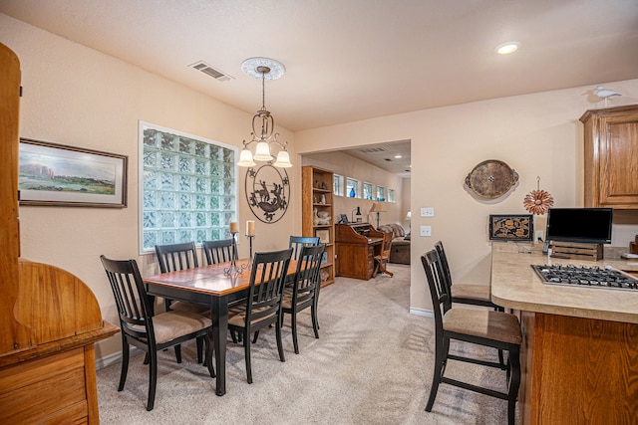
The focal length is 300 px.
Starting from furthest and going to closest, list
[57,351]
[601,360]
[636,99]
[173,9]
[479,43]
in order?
[636,99], [479,43], [173,9], [601,360], [57,351]

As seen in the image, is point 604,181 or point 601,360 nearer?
point 601,360

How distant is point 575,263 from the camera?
227 cm

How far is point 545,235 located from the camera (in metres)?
2.96

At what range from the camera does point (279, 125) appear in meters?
4.43

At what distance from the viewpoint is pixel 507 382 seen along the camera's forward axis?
6.84 ft

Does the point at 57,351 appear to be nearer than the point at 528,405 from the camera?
Yes

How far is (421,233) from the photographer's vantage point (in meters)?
3.79

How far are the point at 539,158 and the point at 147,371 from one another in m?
4.25

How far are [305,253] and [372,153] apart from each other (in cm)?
462

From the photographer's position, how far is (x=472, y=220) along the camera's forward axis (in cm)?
349

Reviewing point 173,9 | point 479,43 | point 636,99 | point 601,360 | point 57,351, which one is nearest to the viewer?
point 57,351

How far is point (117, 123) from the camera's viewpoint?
2564mm

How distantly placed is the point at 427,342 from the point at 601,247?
66.2 inches

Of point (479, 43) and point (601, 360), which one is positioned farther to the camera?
point (479, 43)

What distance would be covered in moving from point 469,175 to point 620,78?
1.53 metres

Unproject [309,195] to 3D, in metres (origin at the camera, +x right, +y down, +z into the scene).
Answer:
(-0.16, -0.28, 4.87)

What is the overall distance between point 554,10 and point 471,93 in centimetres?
134

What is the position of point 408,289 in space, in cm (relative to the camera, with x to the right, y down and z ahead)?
(148, 127, 493)

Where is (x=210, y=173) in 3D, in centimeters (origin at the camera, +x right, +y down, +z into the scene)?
(-124, -45, 341)

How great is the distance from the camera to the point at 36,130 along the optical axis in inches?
83.1

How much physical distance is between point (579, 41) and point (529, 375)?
242 centimetres

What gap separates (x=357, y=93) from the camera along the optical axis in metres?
3.24
